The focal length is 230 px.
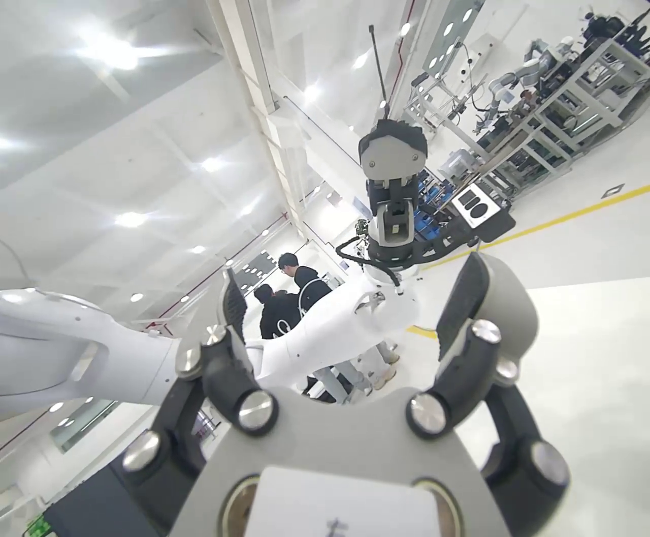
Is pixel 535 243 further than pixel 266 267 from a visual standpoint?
No

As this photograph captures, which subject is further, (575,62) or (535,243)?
(575,62)

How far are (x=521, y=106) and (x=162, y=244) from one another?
7.432 metres

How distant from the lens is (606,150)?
2485 millimetres

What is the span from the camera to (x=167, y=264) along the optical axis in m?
5.883

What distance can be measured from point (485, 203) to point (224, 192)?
6464 millimetres

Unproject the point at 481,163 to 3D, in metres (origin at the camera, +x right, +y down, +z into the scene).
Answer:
(2.274, -1.454, 3.755)

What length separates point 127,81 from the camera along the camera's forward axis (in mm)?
3647

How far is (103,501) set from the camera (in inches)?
116.26

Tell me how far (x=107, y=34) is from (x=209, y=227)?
3.753m

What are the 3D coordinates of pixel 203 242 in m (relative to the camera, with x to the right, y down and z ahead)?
(-3.883, -0.238, 6.218)

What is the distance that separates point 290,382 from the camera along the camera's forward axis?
0.379 meters

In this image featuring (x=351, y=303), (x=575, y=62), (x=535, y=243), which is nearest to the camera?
(x=351, y=303)

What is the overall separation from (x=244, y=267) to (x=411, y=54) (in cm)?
735.7

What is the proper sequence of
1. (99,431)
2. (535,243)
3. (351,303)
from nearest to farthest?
(351,303), (535,243), (99,431)

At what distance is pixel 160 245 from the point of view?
17.574 ft

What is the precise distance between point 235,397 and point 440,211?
14.295 ft

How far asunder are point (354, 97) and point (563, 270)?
6.382 meters

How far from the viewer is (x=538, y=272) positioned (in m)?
1.751

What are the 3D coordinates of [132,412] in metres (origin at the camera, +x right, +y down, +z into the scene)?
(-4.404, 3.336, 4.698)

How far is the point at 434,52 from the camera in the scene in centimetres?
550.4

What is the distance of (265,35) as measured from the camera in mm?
3922

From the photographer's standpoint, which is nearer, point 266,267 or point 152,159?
point 152,159
